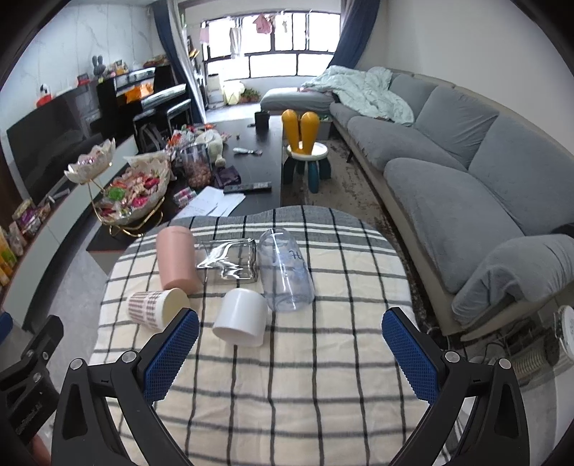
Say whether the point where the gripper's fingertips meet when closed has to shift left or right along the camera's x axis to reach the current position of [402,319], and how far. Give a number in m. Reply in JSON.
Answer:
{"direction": "right", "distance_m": 0.050}

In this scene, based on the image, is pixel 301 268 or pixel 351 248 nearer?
pixel 301 268

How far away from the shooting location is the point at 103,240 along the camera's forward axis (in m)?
0.556

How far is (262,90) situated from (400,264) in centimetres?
467.0

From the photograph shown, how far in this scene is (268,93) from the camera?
216.9cm

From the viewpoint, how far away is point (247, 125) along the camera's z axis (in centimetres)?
123.0

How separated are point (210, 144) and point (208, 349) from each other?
2.638ft

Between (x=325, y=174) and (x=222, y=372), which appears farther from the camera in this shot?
(x=325, y=174)

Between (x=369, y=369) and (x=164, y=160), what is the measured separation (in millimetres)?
803

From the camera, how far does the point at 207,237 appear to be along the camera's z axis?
0.429 metres

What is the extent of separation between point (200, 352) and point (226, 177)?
2.012 ft

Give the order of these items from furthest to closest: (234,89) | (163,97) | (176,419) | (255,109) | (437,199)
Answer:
(234,89) > (255,109) > (163,97) > (437,199) > (176,419)

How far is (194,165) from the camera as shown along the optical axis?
66.7 cm

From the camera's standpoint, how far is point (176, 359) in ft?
0.249

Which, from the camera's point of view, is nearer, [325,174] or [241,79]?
[325,174]

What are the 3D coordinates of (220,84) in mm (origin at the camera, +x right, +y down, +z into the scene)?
(-1396, -3250, 3384)

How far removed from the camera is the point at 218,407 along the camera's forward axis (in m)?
0.222

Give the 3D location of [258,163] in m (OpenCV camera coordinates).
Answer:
(-0.126, -0.330, 0.834)

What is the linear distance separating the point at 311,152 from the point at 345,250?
101.4 cm

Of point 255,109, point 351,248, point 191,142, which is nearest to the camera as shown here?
point 351,248

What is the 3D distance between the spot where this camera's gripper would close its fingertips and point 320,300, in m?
0.217

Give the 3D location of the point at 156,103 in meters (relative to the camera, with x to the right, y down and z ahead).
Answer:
(-1.430, -1.526, 1.673)

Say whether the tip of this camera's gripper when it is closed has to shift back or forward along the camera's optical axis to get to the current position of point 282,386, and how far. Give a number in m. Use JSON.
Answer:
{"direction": "forward", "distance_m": 0.119}

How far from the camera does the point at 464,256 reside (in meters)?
0.494

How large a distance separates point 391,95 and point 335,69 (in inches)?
39.22

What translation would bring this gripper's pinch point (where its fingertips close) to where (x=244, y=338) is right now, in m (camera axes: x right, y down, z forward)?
(-0.058, 0.079, 0.128)

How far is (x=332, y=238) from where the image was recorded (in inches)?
16.60
